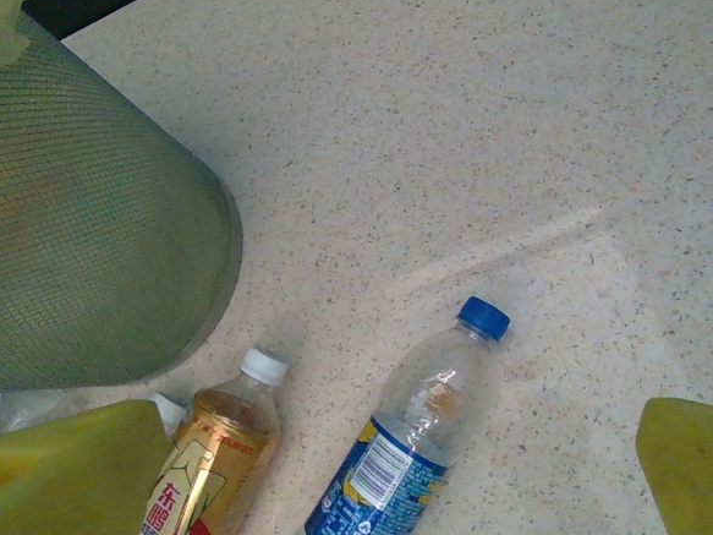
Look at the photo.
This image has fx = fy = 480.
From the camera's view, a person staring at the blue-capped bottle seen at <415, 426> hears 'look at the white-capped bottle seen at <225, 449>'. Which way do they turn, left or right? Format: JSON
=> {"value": "left"}
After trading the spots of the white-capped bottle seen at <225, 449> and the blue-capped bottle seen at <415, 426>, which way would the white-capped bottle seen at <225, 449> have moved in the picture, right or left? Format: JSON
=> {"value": "right"}
